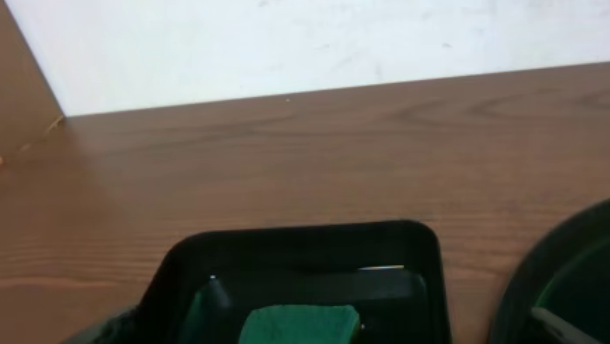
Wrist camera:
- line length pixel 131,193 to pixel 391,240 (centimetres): 30.4
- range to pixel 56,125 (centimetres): 70.7
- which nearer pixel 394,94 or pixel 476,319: pixel 476,319
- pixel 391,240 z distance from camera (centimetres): 30.9
